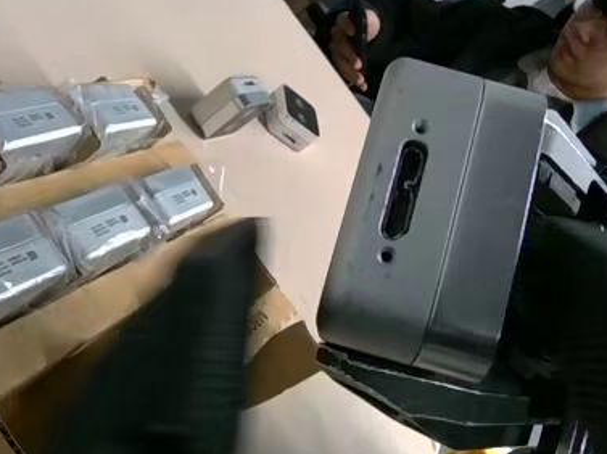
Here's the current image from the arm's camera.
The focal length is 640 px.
distance from camera to pixel (8, 218)?
20.3 cm.

Can you tell how far pixel (163, 70) is from the camera?
41.1 cm.

Tell me how far into the scene pixel (73, 414) sits, measured from the camera.
7.6 cm.

Depth check: is pixel (525, 132) in front of pixel (52, 66) from the camera's point of view?
Yes.

How far off is pixel (10, 176) from whoever took this picture?
22.6 cm.

